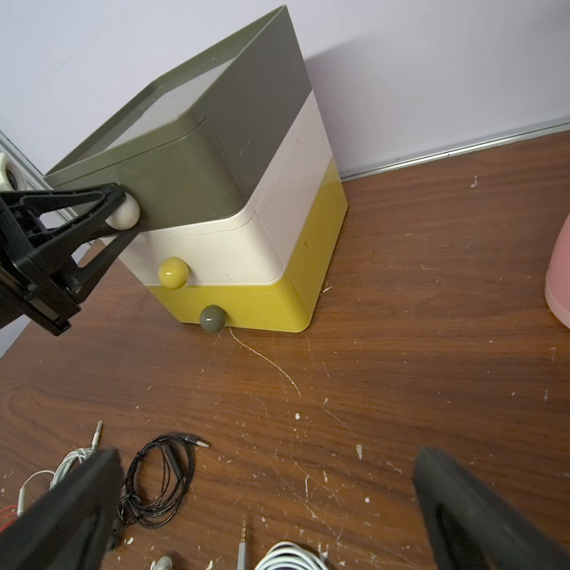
### Which way should I jog the tool to line it up with the yellow knob at pixel (174, 272), left or right?
Left.

### Please estimate how far the yellow knob at pixel (174, 272) lies ahead of the gripper tips along its pointing axis.
209 mm.

